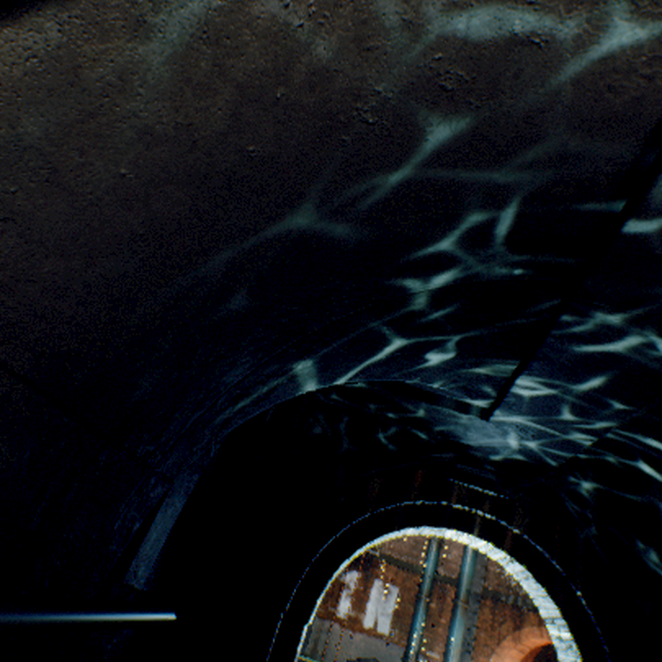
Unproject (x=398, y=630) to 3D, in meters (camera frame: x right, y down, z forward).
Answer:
(2.36, 10.58, 19.28)

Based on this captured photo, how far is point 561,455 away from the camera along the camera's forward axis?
4.83 metres

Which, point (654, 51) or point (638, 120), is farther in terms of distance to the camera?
point (638, 120)

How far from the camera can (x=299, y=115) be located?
61.9 inches

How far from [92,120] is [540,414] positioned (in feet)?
12.8

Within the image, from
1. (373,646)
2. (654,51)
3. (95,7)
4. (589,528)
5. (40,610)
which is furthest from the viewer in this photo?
(373,646)

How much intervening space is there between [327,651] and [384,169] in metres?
20.7

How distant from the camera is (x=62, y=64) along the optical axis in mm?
1064

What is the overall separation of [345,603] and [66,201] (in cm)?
2101

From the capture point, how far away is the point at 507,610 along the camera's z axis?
18.5 meters

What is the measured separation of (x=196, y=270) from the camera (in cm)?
184

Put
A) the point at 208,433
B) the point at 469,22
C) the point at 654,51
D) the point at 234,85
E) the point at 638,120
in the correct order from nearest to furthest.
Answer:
the point at 234,85, the point at 469,22, the point at 654,51, the point at 638,120, the point at 208,433

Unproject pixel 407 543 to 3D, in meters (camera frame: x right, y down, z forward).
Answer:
(2.92, 8.07, 20.59)

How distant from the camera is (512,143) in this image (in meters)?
2.00

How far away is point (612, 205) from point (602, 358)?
1237 millimetres

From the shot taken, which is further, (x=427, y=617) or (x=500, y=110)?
(x=427, y=617)

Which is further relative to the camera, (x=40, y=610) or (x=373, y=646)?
(x=373, y=646)

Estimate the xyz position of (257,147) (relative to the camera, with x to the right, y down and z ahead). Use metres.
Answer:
(-0.23, -0.57, 1.59)

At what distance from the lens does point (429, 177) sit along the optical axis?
208 centimetres

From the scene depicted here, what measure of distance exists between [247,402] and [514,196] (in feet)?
5.73

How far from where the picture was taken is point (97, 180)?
4.30 ft

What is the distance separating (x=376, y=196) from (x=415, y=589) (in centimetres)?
2054

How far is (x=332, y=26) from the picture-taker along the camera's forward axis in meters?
1.38
